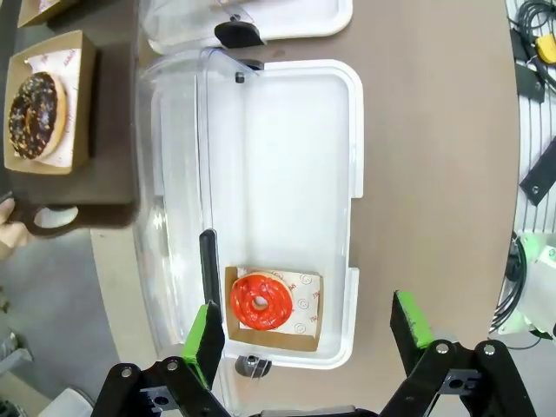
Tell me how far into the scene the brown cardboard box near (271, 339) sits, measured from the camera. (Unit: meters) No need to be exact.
The brown cardboard box near (271, 339) sits about 0.47 m away.
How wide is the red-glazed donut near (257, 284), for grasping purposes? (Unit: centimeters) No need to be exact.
Best guess: 9 cm.
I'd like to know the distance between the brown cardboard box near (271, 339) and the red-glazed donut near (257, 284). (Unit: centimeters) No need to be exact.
About 10 cm.
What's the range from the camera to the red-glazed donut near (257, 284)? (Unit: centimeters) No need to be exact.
The camera is 44 cm from the red-glazed donut near (257, 284).
